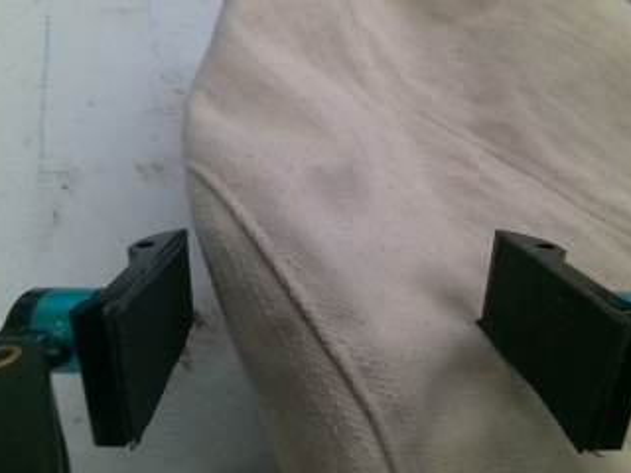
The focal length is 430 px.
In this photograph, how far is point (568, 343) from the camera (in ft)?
0.255

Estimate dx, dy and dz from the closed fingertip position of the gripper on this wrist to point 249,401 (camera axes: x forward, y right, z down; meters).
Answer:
(0.011, -0.024, 0.041)

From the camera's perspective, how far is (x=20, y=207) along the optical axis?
15.2 cm

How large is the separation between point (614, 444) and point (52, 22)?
0.954ft

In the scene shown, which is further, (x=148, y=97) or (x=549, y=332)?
(x=148, y=97)

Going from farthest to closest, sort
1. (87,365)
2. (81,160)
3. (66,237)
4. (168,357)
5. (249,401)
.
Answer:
(81,160)
(66,237)
(249,401)
(168,357)
(87,365)

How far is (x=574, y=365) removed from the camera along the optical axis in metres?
0.076

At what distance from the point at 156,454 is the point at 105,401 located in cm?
5.5

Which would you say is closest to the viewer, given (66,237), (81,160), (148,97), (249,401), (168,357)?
(168,357)

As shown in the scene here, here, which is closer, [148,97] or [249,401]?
[249,401]

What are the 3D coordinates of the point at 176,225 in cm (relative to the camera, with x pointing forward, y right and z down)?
(15.9, -5.2, -0.4)

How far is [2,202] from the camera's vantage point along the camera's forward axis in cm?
15.2

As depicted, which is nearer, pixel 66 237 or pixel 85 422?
pixel 85 422

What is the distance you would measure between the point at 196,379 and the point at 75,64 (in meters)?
0.175

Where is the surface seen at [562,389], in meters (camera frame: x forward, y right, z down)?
(0.079, 0.045, 0.028)

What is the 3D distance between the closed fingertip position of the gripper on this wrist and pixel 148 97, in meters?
0.142

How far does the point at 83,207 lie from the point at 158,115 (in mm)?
61

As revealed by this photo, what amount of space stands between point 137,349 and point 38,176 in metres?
0.127

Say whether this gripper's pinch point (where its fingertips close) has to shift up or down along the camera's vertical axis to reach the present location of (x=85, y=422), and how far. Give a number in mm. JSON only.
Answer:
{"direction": "down", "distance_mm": 35}

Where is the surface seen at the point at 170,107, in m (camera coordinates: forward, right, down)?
(0.200, -0.069, -0.061)

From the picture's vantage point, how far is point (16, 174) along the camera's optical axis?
0.161m

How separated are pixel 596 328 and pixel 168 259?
0.077 m

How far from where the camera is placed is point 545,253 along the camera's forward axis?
8.7 centimetres

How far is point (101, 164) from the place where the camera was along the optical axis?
171mm

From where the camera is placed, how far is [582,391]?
0.074m

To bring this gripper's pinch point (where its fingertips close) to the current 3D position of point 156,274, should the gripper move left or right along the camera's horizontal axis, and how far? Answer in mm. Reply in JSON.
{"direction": "left", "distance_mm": 35}

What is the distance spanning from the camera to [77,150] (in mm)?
173
